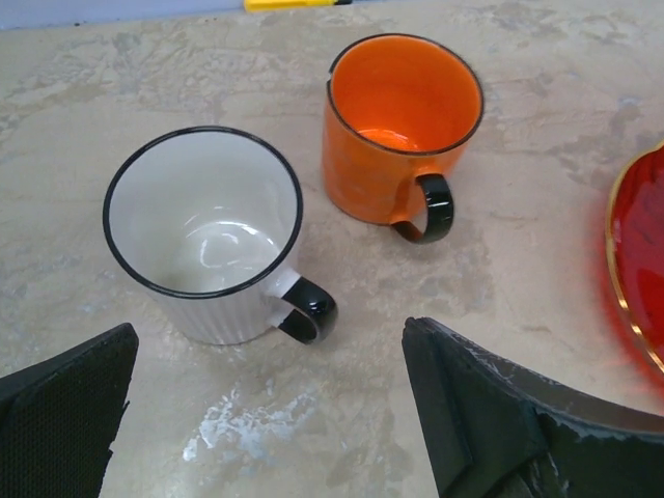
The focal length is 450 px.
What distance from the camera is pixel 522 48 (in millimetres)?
398

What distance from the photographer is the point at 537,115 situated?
1.200 feet

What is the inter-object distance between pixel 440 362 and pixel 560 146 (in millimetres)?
298

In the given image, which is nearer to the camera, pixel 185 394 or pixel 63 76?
pixel 185 394

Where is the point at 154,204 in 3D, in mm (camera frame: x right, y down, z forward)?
(-93, -23, 225)

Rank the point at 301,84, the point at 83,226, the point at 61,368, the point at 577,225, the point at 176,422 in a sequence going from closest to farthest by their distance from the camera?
the point at 61,368, the point at 176,422, the point at 83,226, the point at 577,225, the point at 301,84

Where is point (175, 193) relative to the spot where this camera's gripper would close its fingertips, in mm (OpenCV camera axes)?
(-66, -56, 88)

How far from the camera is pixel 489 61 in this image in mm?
387

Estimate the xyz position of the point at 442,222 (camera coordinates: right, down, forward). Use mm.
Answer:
(57, -14, 236)

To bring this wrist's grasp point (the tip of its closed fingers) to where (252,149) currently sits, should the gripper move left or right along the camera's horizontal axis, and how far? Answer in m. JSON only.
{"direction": "left", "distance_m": 0.021}

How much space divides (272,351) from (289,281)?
8.6cm

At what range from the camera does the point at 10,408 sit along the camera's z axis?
7.6cm

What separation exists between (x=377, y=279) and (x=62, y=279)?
201 mm

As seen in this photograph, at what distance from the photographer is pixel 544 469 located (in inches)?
2.82

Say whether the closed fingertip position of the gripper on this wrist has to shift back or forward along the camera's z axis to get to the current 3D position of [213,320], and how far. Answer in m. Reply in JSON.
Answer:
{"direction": "forward", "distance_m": 0.059}

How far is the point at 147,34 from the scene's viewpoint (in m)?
0.367

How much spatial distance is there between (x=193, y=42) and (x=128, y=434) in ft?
1.004

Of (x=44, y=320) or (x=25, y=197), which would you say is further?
(x=25, y=197)

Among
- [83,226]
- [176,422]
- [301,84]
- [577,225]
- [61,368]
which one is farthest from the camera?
[301,84]

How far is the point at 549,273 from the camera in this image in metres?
0.306

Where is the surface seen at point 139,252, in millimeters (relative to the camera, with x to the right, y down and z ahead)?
(-95, 2, 212)

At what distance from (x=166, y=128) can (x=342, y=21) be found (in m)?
0.185

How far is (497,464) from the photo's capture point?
0.286ft

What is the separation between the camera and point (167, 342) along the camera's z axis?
261 mm

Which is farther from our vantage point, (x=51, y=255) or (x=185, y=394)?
(x=51, y=255)

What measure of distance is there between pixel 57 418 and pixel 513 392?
94 millimetres

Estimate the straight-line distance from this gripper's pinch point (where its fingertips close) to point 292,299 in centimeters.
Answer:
4.6
